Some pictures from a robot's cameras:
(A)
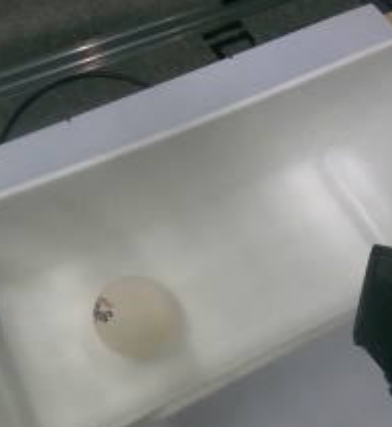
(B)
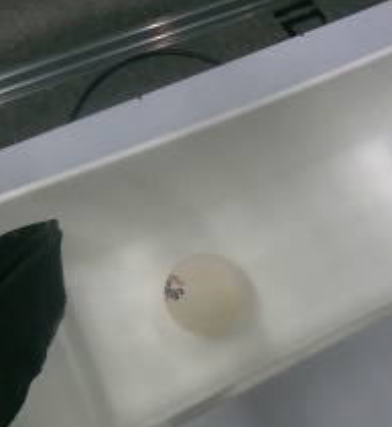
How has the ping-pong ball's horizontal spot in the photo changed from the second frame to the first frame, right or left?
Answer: left
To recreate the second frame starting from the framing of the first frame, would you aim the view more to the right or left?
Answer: left
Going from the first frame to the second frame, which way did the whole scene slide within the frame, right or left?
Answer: right
